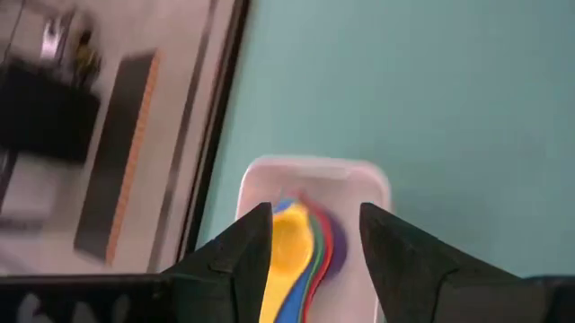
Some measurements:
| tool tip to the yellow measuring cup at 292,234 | 15.2 cm |
